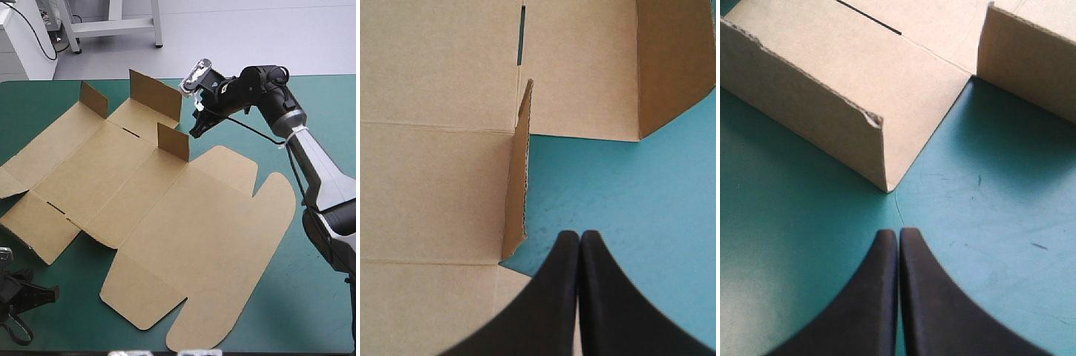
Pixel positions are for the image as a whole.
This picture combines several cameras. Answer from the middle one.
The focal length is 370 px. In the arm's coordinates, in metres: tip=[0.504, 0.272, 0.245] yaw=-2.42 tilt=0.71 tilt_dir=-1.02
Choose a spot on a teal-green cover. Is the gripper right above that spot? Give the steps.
Teal-green cover: at (694, 222)
Where the gripper would land: (544, 274)
Gap right in the picture: about 0.115 m
Gap up in the picture: about 0.041 m
Picture right, in the arm's axes = (cos(yaw), sin(yaw)) = (cos(-2.42), sin(-2.42)) = (-0.751, -0.661)
Picture up, in the arm's axes = (-sin(yaw), cos(yaw)) = (0.661, -0.751)
Move = gap right * picture right + gap up * picture up = 0.115 * (-0.751, -0.661) + 0.041 * (0.661, -0.751) = (-0.059, -0.107) m
New position = tip + move = (0.504, 0.272) + (-0.059, -0.107) = (0.445, 0.165) m
Distance to move = sqrt((-0.059)^2 + (-0.107)^2) = 0.122 m
Lined up (within 0.02 m)? 0.122 >= 0.02, so no
